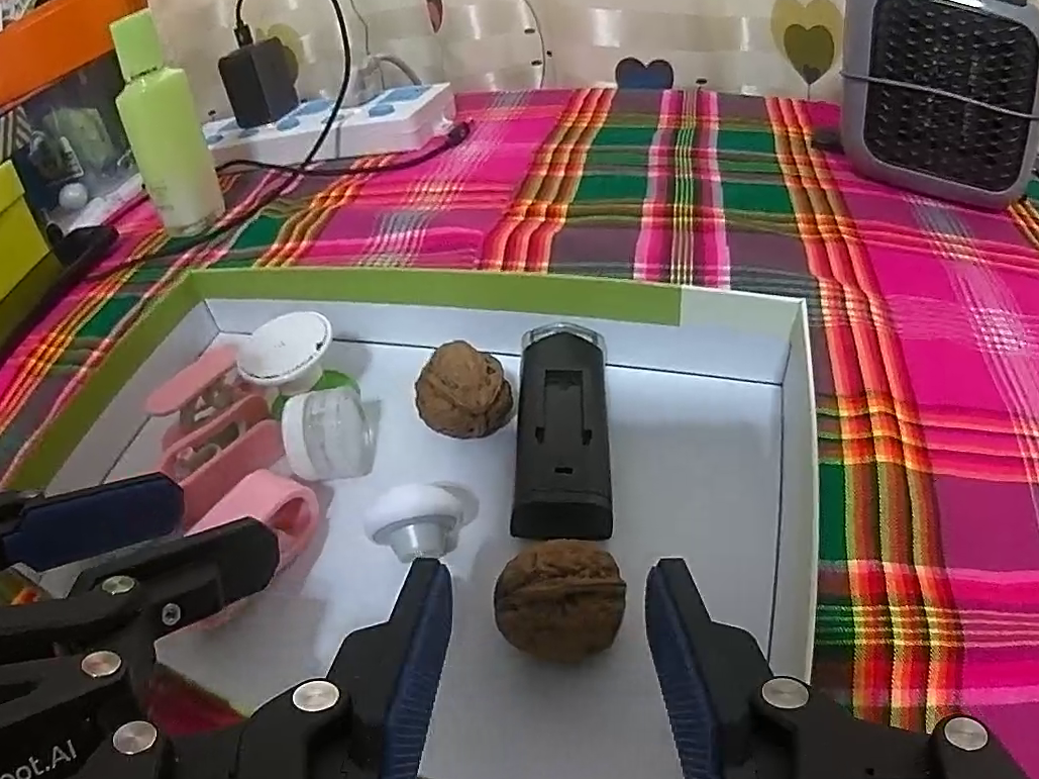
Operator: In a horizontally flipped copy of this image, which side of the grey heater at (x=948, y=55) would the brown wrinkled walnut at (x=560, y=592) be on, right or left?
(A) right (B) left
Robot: A
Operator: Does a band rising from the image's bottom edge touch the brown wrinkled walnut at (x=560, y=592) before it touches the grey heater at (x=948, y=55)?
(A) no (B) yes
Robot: B
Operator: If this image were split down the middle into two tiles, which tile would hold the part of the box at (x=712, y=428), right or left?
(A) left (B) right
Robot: B
